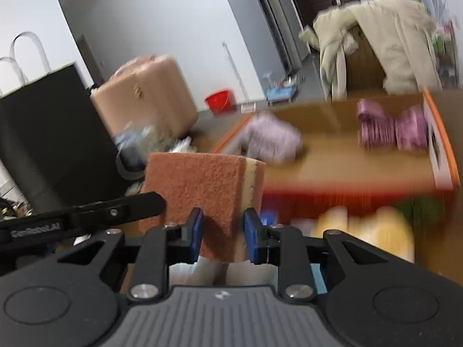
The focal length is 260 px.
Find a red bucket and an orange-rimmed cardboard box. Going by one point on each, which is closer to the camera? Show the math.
Red bucket: at (219, 102), depth ≈ 310.1 cm
Orange-rimmed cardboard box: at (335, 172), depth ≈ 35.7 cm
Compare the depths: 35.7 < 310.1
Answer: orange-rimmed cardboard box
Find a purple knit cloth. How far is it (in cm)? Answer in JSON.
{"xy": [405, 131], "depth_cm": 31.1}
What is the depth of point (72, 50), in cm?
240.1
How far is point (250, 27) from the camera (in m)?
2.81
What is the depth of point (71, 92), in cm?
51.0
